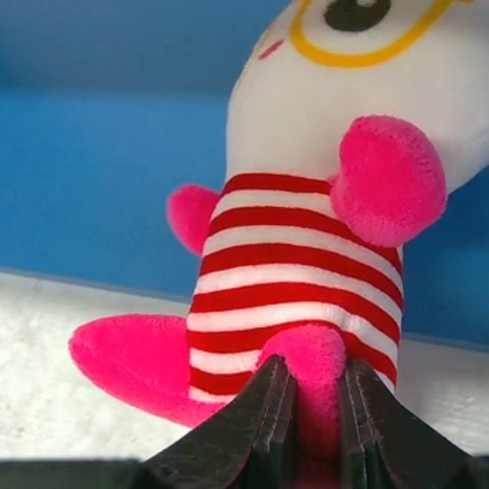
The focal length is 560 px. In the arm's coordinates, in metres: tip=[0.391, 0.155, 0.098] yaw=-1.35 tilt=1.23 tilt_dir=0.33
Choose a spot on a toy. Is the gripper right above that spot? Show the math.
Toy: pixel (380, 94)
Where the gripper would land: (307, 361)
Error right in the image ~ 0.023 m
Error up in the image ~ 0.079 m
Image right, in the arm's axes = (cos(yaw), sin(yaw)) = (cos(-1.35), sin(-1.35)) = (0.219, -0.976)
Image up, in the arm's axes = (-sin(yaw), cos(yaw)) = (0.976, 0.219)
Move = error right * image right + error up * image up = 0.023 * (0.219, -0.976) + 0.079 * (0.976, 0.219) = (0.082, -0.005) m
Goal = tip + move = (0.391, 0.155) + (0.082, -0.005) = (0.473, 0.150) m
Distance to move = sqrt(0.082**2 + (-0.005)**2) = 0.082 m
Lined up (within 0.02 m)? 0.082 >= 0.02, so no
